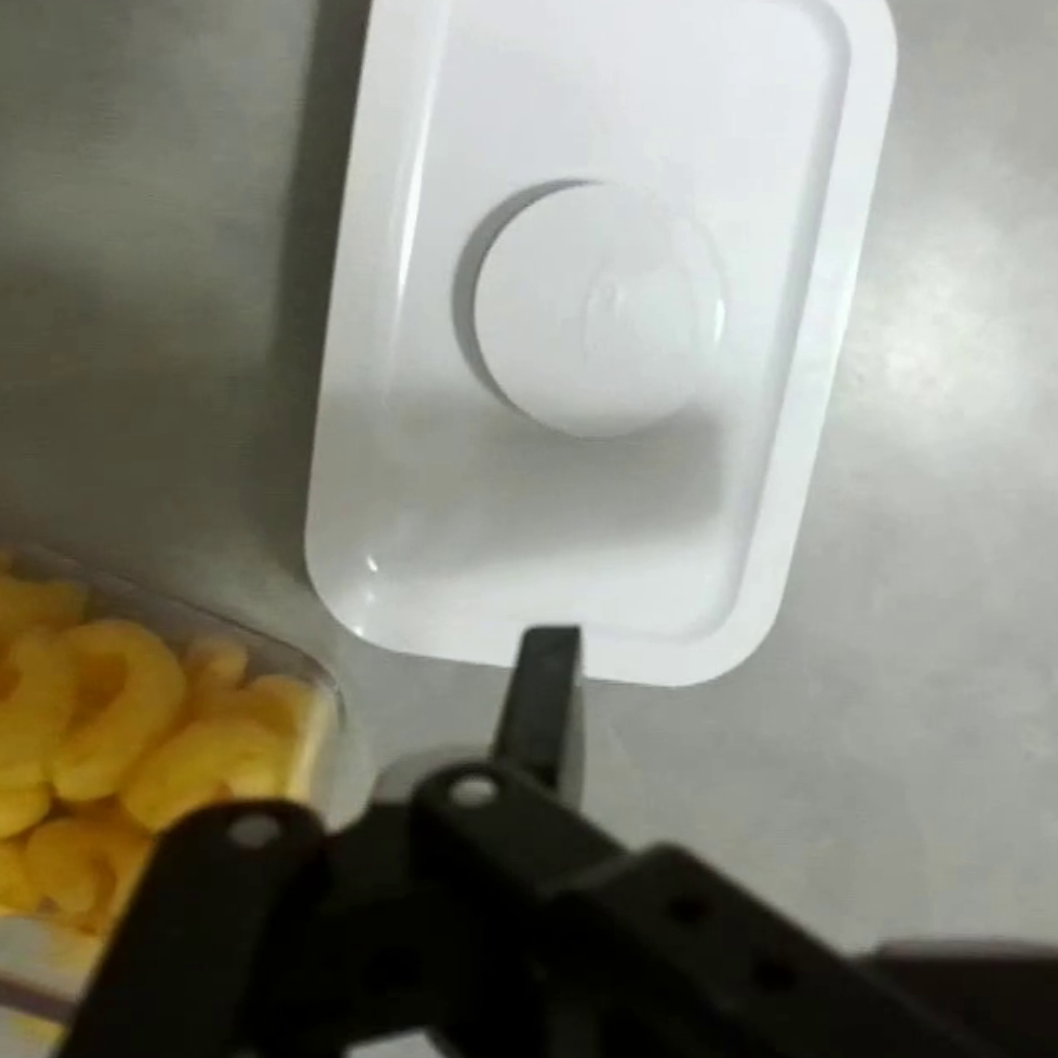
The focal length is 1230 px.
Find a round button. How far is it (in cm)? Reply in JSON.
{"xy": [602, 289], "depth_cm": 25.1}
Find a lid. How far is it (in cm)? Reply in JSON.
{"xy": [632, 71], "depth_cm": 24.8}
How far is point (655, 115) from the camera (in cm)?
25.0
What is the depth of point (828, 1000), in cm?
8.1
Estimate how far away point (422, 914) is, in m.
0.112
